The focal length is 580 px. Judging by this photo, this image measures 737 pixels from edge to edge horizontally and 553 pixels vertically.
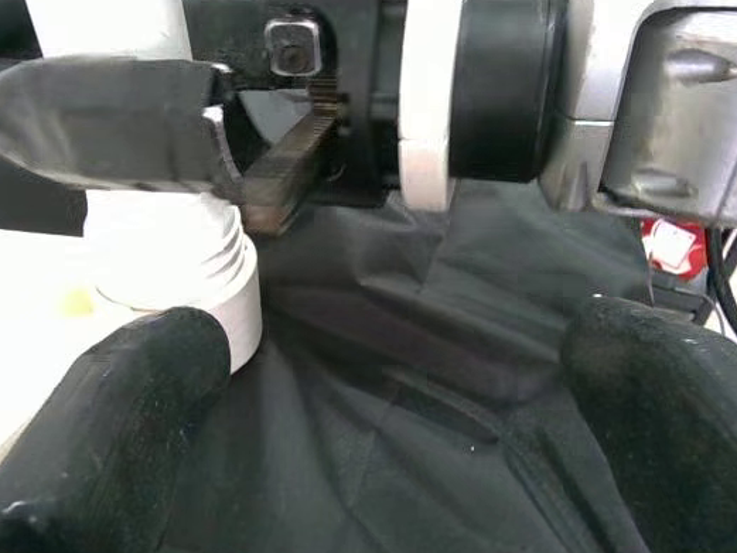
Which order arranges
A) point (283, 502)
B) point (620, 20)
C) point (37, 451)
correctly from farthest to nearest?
1. point (283, 502)
2. point (620, 20)
3. point (37, 451)

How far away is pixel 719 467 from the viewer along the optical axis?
6.2 cm

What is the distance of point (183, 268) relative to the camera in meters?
0.15

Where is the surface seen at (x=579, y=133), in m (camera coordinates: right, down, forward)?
(0.038, -0.026, 0.106)

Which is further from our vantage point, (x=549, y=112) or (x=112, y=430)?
(x=549, y=112)

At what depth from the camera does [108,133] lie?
10.8cm

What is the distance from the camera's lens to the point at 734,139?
0.09m

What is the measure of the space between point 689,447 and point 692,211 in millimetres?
52

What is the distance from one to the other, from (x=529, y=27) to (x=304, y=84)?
46mm

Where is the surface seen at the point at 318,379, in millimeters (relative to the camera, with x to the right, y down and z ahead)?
(-17, 35, 195)

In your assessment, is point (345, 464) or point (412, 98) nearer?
point (412, 98)

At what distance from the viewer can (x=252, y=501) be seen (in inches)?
6.23

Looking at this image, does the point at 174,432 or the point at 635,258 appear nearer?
the point at 174,432

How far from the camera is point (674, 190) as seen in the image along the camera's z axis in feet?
0.34

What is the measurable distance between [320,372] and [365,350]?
19mm

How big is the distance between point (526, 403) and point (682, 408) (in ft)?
0.41

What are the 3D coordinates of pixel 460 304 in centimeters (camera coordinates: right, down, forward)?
(3.5, 1.1, 22.5)

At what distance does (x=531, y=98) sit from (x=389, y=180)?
0.111 feet

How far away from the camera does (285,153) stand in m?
0.12

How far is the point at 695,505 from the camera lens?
0.214 ft

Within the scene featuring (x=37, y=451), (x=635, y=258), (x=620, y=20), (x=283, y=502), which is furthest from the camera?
(x=635, y=258)

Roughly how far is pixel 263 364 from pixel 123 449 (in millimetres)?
137

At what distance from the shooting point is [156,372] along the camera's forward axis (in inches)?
2.92
